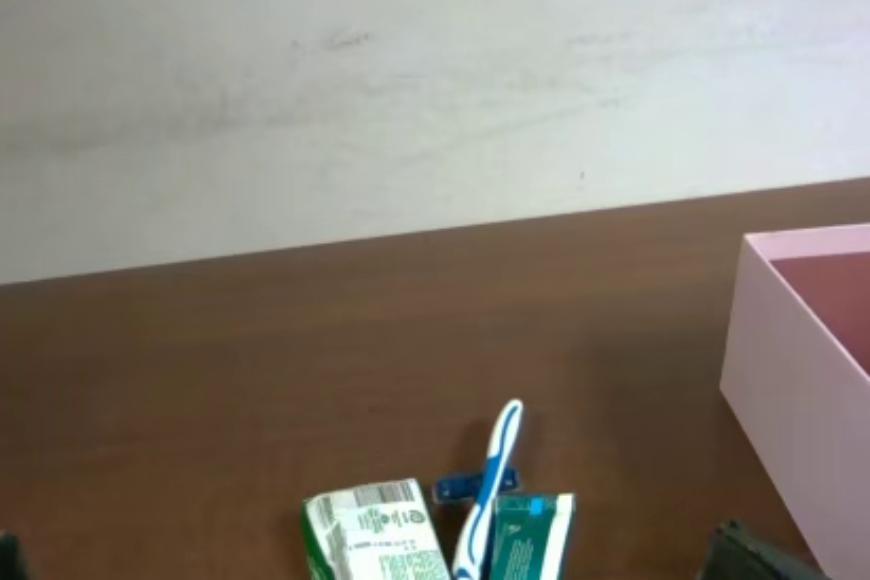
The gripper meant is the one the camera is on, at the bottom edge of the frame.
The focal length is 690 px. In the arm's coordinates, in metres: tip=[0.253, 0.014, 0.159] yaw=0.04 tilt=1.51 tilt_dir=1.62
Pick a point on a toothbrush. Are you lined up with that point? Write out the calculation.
Toothbrush: pixel (468, 555)
Spot straight below the gripper: below the picture
Gap right in the picture: about 0.020 m
Gap up in the picture: about 0.126 m
Picture right, in the arm's axes = (cos(yaw), sin(yaw)) = (cos(0.04), sin(0.04)) = (0.999, 0.040)
Picture up, in the arm's axes = (-sin(yaw), cos(yaw)) = (-0.040, 0.999)
Move = gap right * picture right + gap up * picture up = 0.020 * (0.999, 0.040) + 0.126 * (-0.040, 0.999) = (0.015, 0.127) m
New position = tip + move = (0.253, 0.014) + (0.015, 0.127) = (0.268, 0.141) m
Distance to move = sqrt(0.015^2 + 0.127^2) = 0.128 m
Lined up (within 0.02 m)? 0.128 >= 0.02, so no
